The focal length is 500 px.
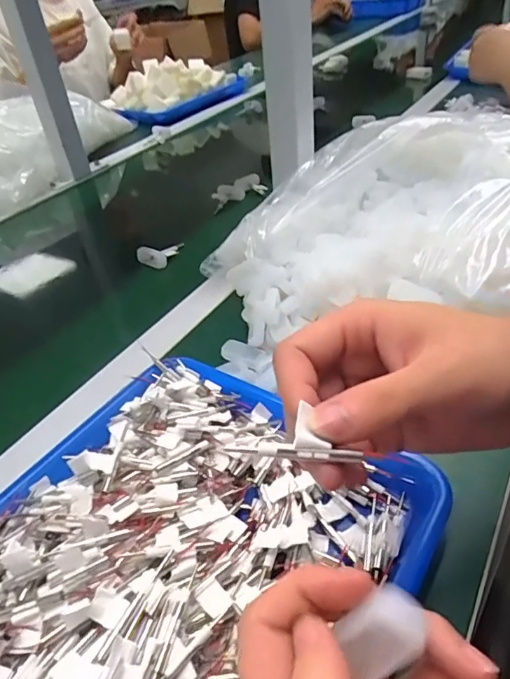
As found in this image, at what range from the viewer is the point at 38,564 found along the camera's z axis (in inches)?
10.65

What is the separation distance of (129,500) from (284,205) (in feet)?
1.239

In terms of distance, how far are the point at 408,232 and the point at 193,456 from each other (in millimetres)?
270

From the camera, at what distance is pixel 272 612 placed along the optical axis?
164 mm

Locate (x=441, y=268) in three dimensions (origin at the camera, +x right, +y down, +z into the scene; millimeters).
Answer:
(156, -59, 415)

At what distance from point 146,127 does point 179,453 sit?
2.838 feet

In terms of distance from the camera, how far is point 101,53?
1.263 m

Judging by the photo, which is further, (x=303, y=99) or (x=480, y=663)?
(x=303, y=99)

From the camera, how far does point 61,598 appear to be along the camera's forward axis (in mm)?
252

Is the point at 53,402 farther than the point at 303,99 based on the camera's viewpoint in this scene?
Yes

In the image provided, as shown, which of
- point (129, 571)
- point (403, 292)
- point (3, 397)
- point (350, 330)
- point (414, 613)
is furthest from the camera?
point (3, 397)

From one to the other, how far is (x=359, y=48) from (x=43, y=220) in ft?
4.691

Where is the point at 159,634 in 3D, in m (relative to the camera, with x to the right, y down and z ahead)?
(-0.046, 0.143, 0.240)

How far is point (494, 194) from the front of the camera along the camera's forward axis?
0.444m

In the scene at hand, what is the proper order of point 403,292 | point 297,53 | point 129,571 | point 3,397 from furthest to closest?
1. point 3,397
2. point 297,53
3. point 403,292
4. point 129,571

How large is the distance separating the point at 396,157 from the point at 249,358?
0.982 ft

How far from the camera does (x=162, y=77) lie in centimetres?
104.3

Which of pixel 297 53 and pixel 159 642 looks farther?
pixel 297 53

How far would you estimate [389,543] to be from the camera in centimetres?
29.0

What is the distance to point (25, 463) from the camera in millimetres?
397

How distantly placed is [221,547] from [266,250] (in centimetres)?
30.1

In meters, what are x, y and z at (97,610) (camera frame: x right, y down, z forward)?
(-0.079, 0.136, 0.248)

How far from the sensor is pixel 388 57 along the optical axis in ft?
6.567
